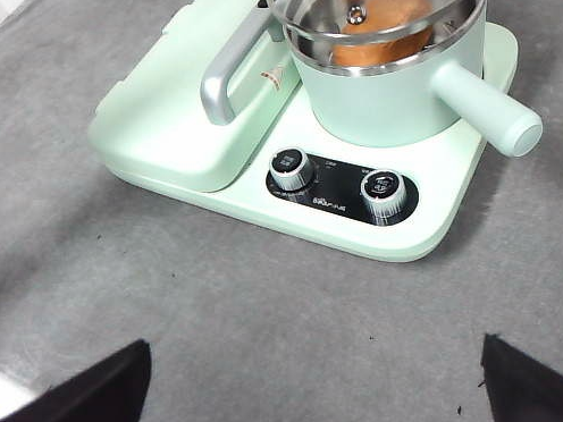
Operator: Which way is the orange-brown potato at [387, 15] from the fingertips, left or right, and how far? Measure in inches. A rough figure will do.
Robot: Should be 2 in to the right.
Operator: What is the projected distance from the fingertips to the orange-brown potato at [387, 15] along the approach direction? Measure in inches. A rough figure will do.
Robot: 12 in in the pointing direction.
Operator: image from the wrist: is it up or down to get on the orange-brown potato at [387, 15]
Robot: The gripper should go up.
